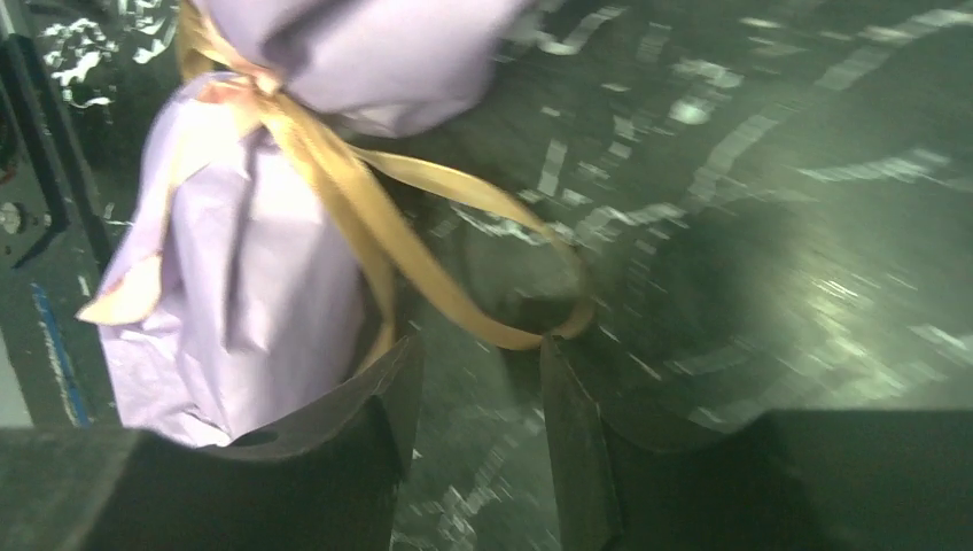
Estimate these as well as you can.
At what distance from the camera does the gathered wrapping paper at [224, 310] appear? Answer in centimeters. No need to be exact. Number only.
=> 14
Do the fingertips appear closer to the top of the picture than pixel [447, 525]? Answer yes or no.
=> yes
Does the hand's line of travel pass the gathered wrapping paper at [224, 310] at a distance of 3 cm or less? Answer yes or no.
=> no
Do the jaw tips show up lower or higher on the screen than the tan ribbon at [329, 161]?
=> lower
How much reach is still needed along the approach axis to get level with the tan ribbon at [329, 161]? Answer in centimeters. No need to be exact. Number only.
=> 4
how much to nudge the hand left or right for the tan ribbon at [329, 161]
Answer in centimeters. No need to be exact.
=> 4 to the left
